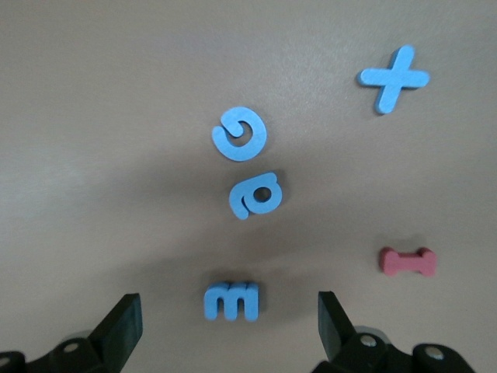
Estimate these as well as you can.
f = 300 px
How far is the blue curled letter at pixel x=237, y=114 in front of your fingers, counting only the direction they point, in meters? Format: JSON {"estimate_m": 0.024}
